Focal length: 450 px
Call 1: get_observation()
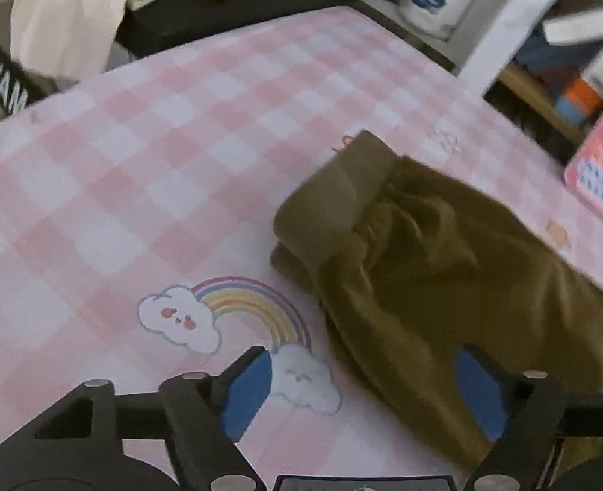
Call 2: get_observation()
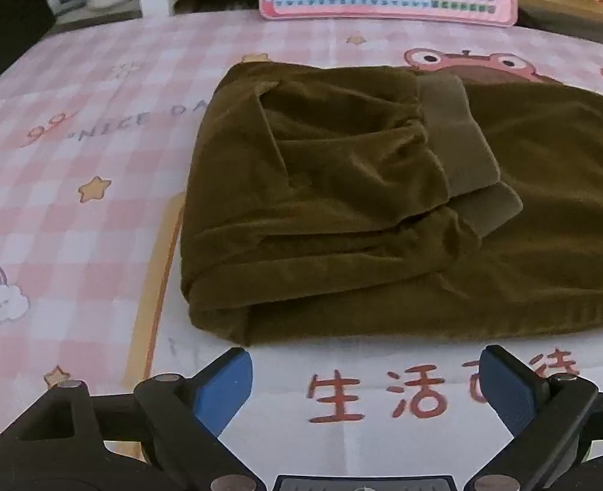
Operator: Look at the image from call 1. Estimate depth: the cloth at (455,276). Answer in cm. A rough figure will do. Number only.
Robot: 24
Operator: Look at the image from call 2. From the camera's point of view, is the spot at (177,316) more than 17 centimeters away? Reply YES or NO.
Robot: YES
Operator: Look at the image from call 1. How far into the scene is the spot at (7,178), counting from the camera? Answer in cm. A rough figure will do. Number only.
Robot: 21
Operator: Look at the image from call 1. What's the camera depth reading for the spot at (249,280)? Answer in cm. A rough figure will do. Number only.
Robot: 23
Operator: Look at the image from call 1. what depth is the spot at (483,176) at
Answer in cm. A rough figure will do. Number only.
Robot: 38
